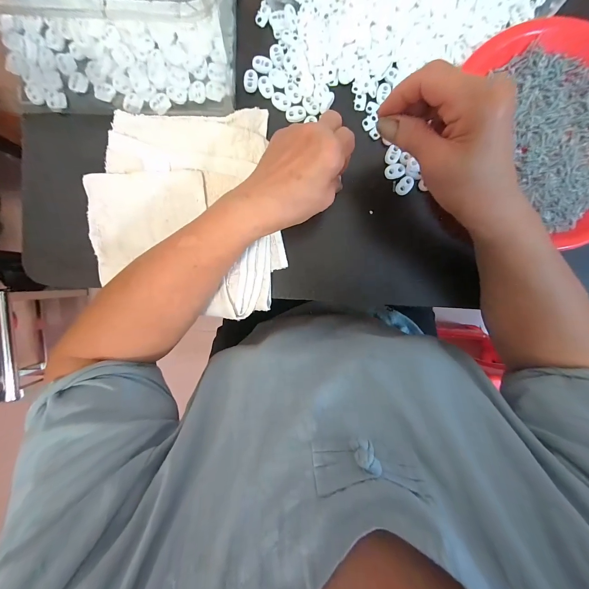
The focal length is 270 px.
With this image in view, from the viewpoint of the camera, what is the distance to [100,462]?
0.592 ft

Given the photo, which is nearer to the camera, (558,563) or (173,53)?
(558,563)

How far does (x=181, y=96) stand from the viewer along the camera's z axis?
0.290 metres

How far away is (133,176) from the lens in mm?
284

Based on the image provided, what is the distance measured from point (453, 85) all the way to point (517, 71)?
0.210 meters

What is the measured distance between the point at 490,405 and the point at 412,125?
0.245 meters

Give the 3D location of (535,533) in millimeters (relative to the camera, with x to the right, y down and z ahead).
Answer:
(138, 137, 152)

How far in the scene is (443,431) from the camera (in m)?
0.200

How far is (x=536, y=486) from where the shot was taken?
170mm

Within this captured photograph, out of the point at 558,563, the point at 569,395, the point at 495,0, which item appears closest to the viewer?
the point at 558,563

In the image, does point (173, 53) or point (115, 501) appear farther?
point (173, 53)

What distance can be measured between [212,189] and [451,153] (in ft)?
0.736

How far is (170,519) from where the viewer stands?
161 millimetres

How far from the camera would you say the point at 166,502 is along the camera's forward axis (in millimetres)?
168

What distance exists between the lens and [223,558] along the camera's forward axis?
146 mm

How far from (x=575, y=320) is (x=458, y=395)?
0.455ft

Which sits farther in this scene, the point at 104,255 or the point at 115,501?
the point at 104,255

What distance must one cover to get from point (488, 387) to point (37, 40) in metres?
0.598

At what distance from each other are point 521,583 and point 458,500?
0.038 m

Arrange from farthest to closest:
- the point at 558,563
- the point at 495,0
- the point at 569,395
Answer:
the point at 495,0
the point at 569,395
the point at 558,563

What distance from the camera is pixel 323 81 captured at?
0.290m

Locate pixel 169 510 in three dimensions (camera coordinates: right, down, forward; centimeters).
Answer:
(-7.7, 13.4, 16.4)

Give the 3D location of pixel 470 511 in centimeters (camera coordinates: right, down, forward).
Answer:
(10.6, 13.1, 16.0)
